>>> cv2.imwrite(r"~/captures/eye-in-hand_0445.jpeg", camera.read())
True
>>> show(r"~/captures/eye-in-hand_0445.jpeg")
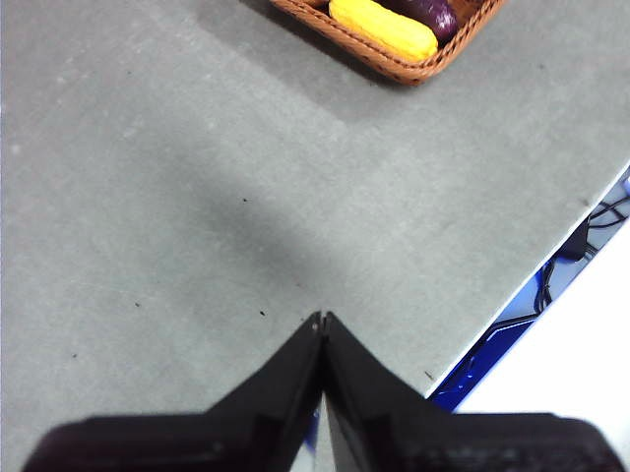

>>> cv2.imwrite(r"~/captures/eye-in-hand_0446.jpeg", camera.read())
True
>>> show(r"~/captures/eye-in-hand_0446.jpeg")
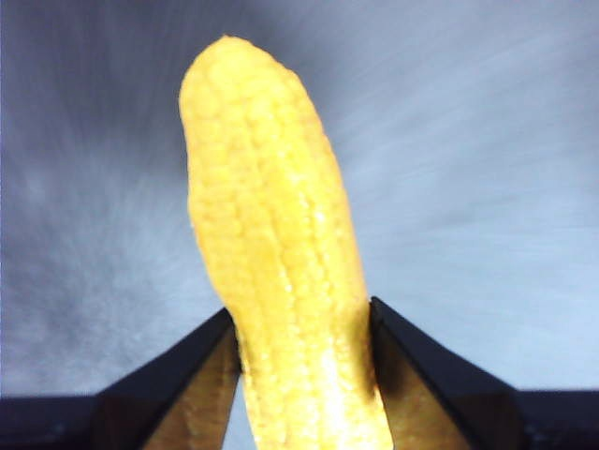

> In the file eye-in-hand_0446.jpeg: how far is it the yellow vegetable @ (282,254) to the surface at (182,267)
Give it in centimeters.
My estimate is 9.7 centimeters.
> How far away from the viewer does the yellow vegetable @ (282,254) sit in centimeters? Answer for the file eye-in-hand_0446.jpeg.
10.9 centimeters from the camera.
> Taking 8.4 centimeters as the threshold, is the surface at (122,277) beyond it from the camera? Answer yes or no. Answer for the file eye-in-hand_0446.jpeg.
Yes
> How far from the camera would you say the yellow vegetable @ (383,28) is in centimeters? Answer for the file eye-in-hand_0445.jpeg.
45.9 centimeters.
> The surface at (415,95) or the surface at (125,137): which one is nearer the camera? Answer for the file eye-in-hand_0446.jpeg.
The surface at (125,137), I think.
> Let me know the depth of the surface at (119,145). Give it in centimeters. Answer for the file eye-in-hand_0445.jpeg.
The surface at (119,145) sits about 50.4 centimeters away.
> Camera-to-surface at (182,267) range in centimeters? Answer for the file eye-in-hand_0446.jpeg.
The camera is 19.2 centimeters from the surface at (182,267).
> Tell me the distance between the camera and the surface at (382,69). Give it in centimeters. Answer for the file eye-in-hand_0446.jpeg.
Approximately 19.2 centimeters.
